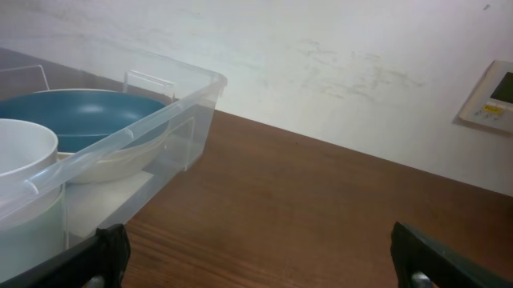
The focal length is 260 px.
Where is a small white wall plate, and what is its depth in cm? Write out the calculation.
Location: (490, 98)
Edges: (484, 125), (500, 61)
Span in pixels = sqrt((500 - 484)^2 + (125 - 61)^2) = 66 px
Actual span ≈ 12.8 cm
Distance = focal length * actual span / span in pixels = 260 * 12.8 / 66 = 50.4 cm
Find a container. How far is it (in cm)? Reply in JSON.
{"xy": [173, 109], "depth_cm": 28.4}
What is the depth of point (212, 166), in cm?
43.1
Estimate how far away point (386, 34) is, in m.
0.518
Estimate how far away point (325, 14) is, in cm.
52.7
